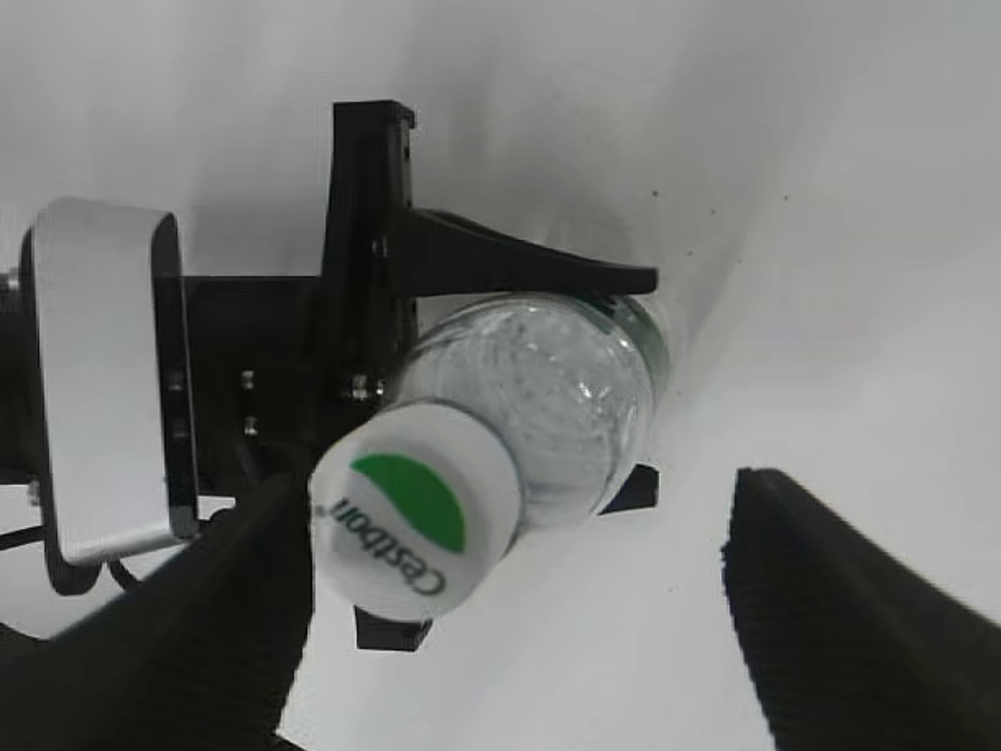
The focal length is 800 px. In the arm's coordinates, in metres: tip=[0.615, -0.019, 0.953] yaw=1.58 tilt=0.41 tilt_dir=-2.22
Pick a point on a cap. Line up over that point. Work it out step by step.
Cap: at (411, 511)
Going straight down, the gripper lands at: (573, 470)
Error right in the image ≈ -0.014 m
Error up in the image ≈ 0.005 m, after correcting for the viewing angle (in raw pixels, the point is below the landing spot)
Image right, in the arm's axes = (cos(yaw), sin(yaw)) = (cos(1.58), sin(1.58)) = (-0.009, 1.000)
Image up, in the arm's axes = (-sin(yaw), cos(yaw)) = (-1.000, -0.009)
Move = error right · image right + error up · image up = -0.014 · (-0.009, 1.000) + 0.005 · (-1.000, -0.009) = (-0.005, -0.014) m
Target = tip + move = (0.615, -0.019) + (-0.005, -0.014) = (0.610, -0.033) m
Length of the move = √((-0.005)² + (-0.014)²) = 0.015 m
Lined up before moving (within 0.02 m)? 0.015 < 0.02, so yes
